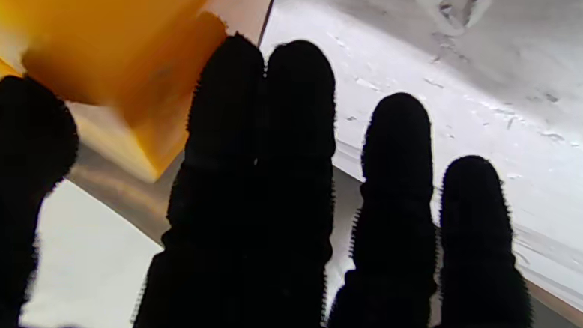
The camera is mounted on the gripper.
the point at (x=328, y=132) depth value	9 cm
line length the point at (x=443, y=37) to the point at (x=575, y=99)	4 cm
3D distance between the point at (x=542, y=109) and the point at (x=328, y=132)	10 cm
the point at (x=443, y=37) depth value	14 cm
